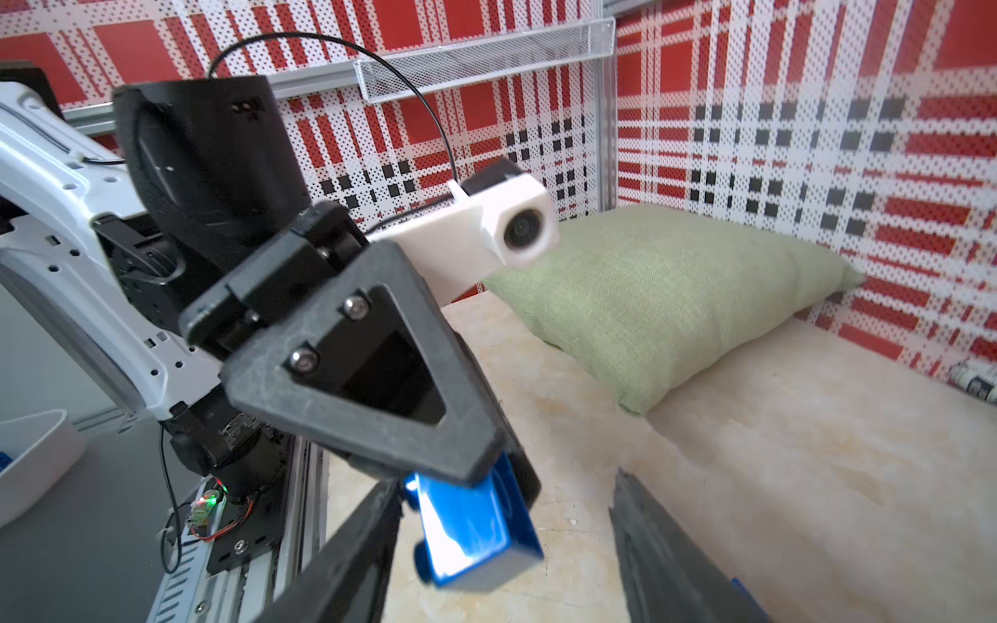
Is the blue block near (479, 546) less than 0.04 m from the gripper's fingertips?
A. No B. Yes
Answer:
B.
